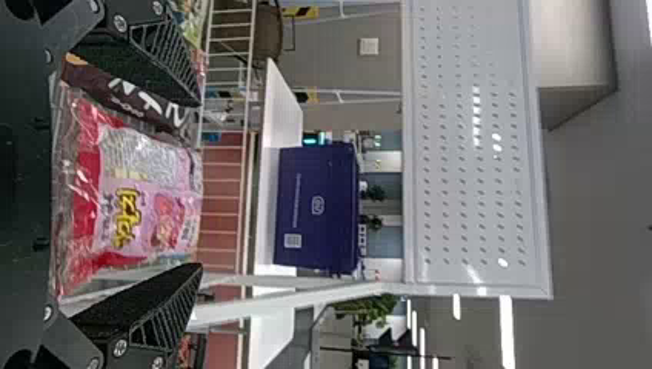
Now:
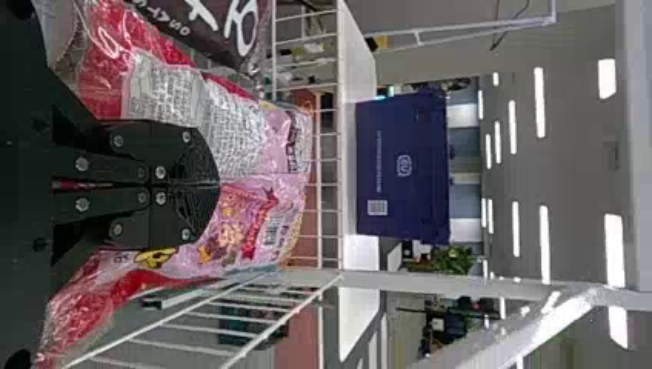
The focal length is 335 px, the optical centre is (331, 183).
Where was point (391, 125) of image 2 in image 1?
[308, 170]
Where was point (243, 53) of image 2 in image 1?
[177, 125]
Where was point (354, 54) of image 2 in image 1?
[280, 107]
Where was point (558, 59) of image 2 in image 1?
hidden
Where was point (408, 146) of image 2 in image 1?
[321, 189]
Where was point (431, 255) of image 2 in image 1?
hidden
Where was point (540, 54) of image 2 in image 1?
hidden
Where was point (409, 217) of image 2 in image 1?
[320, 250]
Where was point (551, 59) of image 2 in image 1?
hidden
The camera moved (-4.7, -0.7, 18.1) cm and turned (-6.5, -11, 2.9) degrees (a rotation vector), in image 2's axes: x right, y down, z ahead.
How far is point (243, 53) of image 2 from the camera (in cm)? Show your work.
Match in image 1: (177, 125)
Lens distortion: small
Without the rotation = (177, 125) rotated by (6.5, 11, -2.9) degrees = (243, 96)
Parallax in y = 96 - 53 = 43 px
Pixels from centre = 96 - 183 = -87 px
Depth = (focal length * move down - pixels from centre * move ahead) / parallax = (335 * (-0.7) - (-87) * 18.1) / 43 = (-234.5 - (-1574.7)) / 43 = 1340.2 / 43 = 31.2 cm
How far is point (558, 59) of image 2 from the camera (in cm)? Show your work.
Match in image 1: hidden, so can't triangulate
Estimated depth ≈ 212.4 cm
